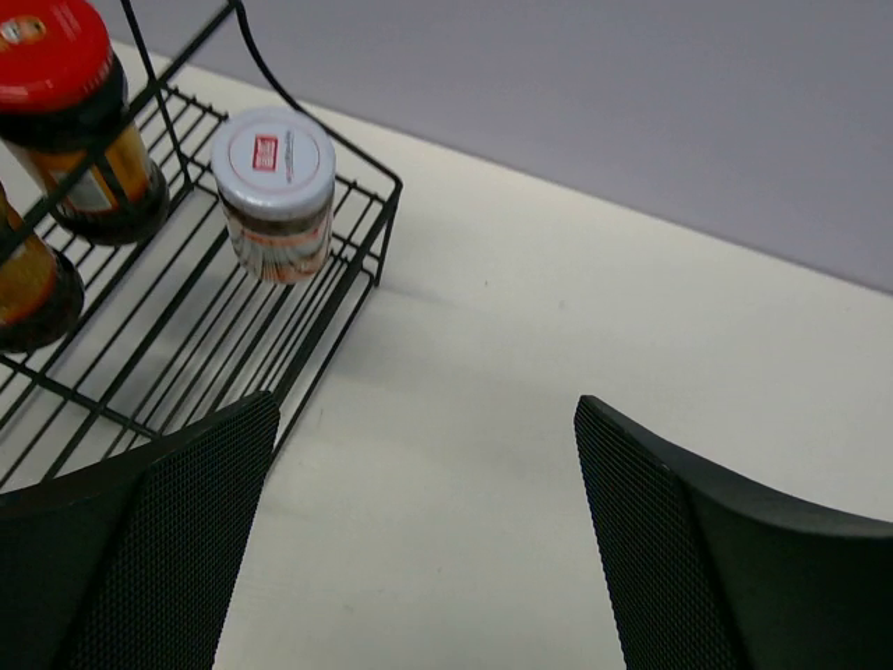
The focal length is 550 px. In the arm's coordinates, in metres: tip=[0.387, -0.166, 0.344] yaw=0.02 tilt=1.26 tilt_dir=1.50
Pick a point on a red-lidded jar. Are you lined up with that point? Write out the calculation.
Red-lidded jar: pixel (63, 83)
Spot straight below the gripper: (335, 499)
Error right in the image: about -0.139 m
Error up in the image: about 0.137 m
Image right, in the arm's axes = (cos(yaw), sin(yaw)) = (cos(0.02), sin(0.02)) = (1.000, 0.020)
Image up, in the arm's axes = (-sin(yaw), cos(yaw)) = (-0.020, 1.000)
Move = error right * image right + error up * image up = -0.139 * (1.000, 0.020) + 0.137 * (-0.020, 1.000) = (-0.142, 0.134) m
Target = tip + move = (0.387, -0.166) + (-0.142, 0.134) = (0.245, -0.032) m
Length of the move = sqrt((-0.142)^2 + 0.134^2) = 0.195 m
Lined up (within 0.02 m)? 0.195 >= 0.02, so no
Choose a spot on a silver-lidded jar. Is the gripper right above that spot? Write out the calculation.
Silver-lidded jar: pixel (274, 154)
Spot straight below the gripper: (335, 499)
Error right in the image: about -0.059 m
Error up in the image: about 0.147 m
Image right, in the arm's axes = (cos(yaw), sin(yaw)) = (cos(0.02), sin(0.02)) = (1.000, 0.020)
Image up, in the arm's axes = (-sin(yaw), cos(yaw)) = (-0.020, 1.000)
Move = error right * image right + error up * image up = -0.059 * (1.000, 0.020) + 0.147 * (-0.020, 1.000) = (-0.062, 0.146) m
Target = tip + move = (0.387, -0.166) + (-0.062, 0.146) = (0.325, -0.020) m
Length of the move = sqrt((-0.062)^2 + 0.146^2) = 0.159 m
Lined up (within 0.02 m)? 0.159 >= 0.02, so no
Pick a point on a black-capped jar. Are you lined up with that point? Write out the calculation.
Black-capped jar: pixel (42, 289)
Spot straight below the gripper: (335, 499)
Error right in the image: about -0.166 m
Error up in the image: about 0.083 m
Image right, in the arm's axes = (cos(yaw), sin(yaw)) = (cos(0.02), sin(0.02)) = (1.000, 0.020)
Image up, in the arm's axes = (-sin(yaw), cos(yaw)) = (-0.020, 1.000)
Move = error right * image right + error up * image up = -0.166 * (1.000, 0.020) + 0.083 * (-0.020, 1.000) = (-0.168, 0.080) m
Target = tip + move = (0.387, -0.166) + (-0.168, 0.080) = (0.219, -0.086) m
Length of the move = sqrt((-0.168)^2 + 0.080^2) = 0.186 m
Lined up (within 0.02 m)? 0.186 >= 0.02, so no
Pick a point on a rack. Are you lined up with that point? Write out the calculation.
Rack: pixel (177, 335)
Spot straight below the gripper: (335, 499)
Error right in the image: about -0.142 m
Error up in the image: about 0.130 m
Image right, in the arm's axes = (cos(yaw), sin(yaw)) = (cos(0.02), sin(0.02)) = (1.000, 0.020)
Image up, in the arm's axes = (-sin(yaw), cos(yaw)) = (-0.020, 1.000)
Move = error right * image right + error up * image up = -0.142 * (1.000, 0.020) + 0.130 * (-0.020, 1.000) = (-0.145, 0.127) m
Target = tip + move = (0.387, -0.166) + (-0.145, 0.127) = (0.242, -0.039) m
Length of the move = sqrt((-0.145)^2 + 0.127^2) = 0.193 m
Lined up (within 0.02 m)? 0.193 >= 0.02, so no
